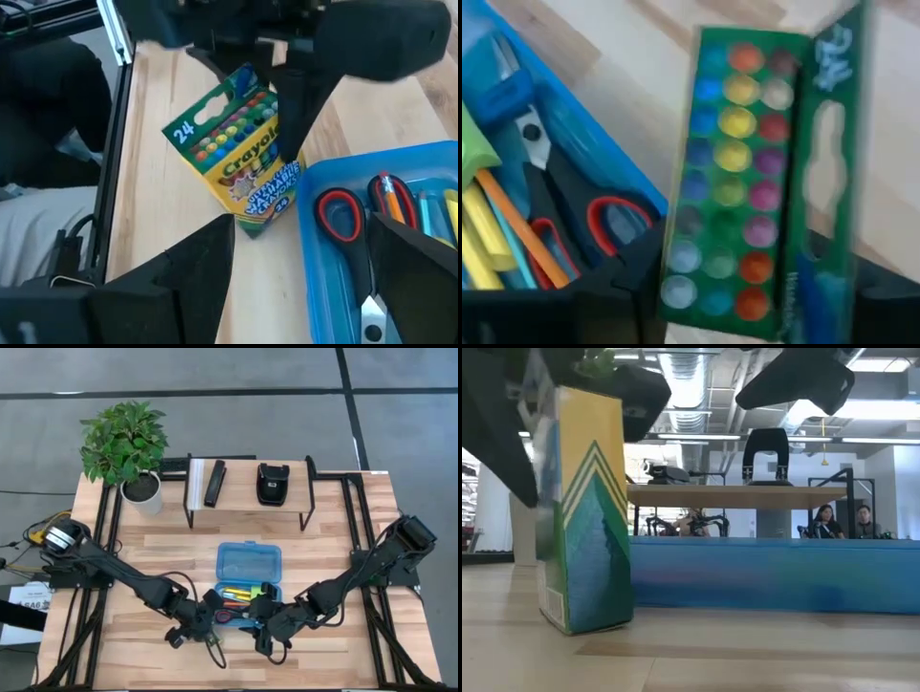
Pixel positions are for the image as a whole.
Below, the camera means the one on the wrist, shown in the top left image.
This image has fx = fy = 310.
* **the crayon box at (242, 152) lateral displacement from the gripper axis:** Left: 2.8 cm.
* **the crayon box at (242, 152) along-axis offset from the gripper tips:** 8.1 cm.
